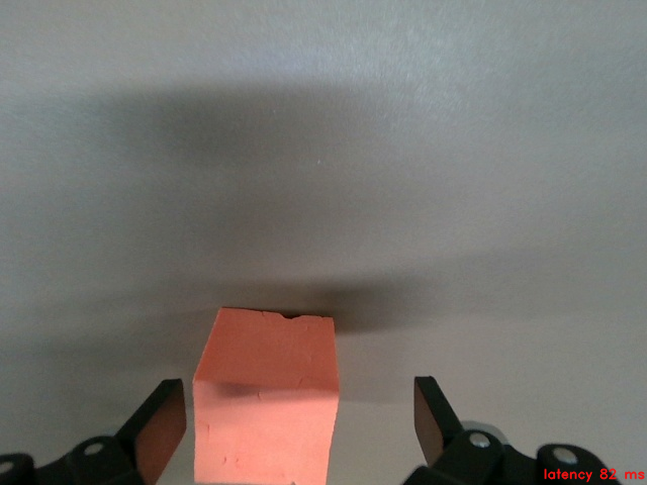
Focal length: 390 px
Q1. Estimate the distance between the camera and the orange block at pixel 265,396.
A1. 6.4 inches

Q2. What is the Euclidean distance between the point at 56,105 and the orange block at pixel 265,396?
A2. 6.2 inches

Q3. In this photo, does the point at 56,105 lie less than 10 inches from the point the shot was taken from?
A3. yep

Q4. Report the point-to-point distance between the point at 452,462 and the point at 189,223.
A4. 6.1 inches

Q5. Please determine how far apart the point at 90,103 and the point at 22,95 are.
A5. 1.1 inches

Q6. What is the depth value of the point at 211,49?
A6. 6.6 inches

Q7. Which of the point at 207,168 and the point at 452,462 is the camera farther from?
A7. the point at 207,168

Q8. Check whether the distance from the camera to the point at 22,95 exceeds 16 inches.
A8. nope

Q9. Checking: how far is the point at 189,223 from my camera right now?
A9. 7.7 inches

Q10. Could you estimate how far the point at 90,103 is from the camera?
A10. 6.8 inches

